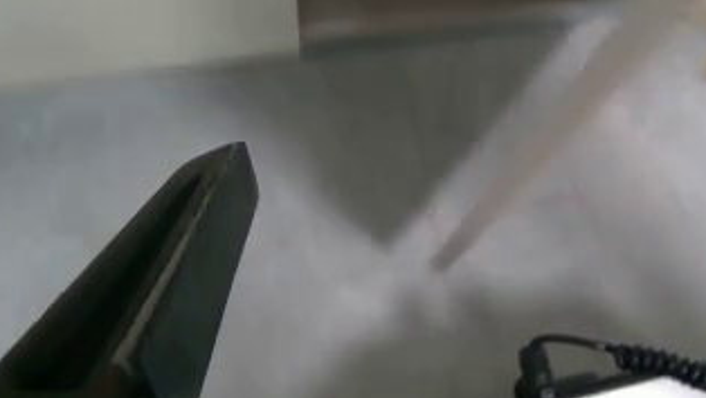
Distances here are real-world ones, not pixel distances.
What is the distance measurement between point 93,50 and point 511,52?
17.79 inches

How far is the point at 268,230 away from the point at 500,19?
0.330 metres

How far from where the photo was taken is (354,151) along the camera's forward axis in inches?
32.40

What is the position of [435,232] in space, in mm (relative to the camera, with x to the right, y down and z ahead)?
(91, 37, 804)

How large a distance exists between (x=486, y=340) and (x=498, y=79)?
11.91 inches

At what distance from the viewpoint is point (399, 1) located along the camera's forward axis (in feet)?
2.409

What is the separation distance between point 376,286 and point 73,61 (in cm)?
35.3

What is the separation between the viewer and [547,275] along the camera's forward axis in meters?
0.793

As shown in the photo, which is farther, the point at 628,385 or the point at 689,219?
the point at 689,219

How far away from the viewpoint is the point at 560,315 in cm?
78.0

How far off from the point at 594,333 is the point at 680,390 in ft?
0.817

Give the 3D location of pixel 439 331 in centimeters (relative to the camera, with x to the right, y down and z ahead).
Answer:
(9.2, 14.0, 77.5)

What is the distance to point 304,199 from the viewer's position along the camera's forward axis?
809mm

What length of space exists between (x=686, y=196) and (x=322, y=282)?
43.3cm

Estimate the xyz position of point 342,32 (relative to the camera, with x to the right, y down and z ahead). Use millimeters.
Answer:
(-8, -162, 727)

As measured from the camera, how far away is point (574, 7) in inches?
29.66

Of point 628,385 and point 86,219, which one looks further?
point 86,219

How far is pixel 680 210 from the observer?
2.684 ft

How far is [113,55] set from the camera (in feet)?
2.228

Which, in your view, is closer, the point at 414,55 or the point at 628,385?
the point at 628,385

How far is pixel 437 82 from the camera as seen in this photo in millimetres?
849
